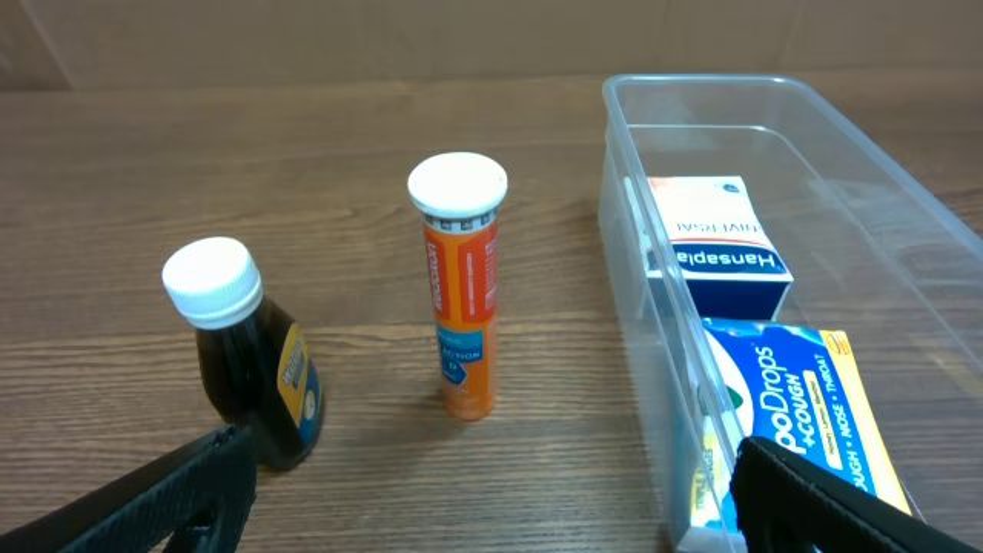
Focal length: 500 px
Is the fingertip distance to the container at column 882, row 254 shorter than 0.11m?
No

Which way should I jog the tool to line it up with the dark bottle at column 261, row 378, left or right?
Left, judging by the image.

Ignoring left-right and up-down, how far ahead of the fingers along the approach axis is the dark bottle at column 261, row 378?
Roughly 0.09m ahead of the tips.

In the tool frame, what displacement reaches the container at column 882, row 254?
It's 0.20m right, 0.03m down and 0.17m forward in the gripper's frame.

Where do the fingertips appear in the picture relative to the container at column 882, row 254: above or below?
The fingertips appear below the container at column 882, row 254 in the picture.

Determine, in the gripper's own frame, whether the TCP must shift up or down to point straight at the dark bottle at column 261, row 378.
Go down.

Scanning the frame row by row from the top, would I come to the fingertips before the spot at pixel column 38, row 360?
No.

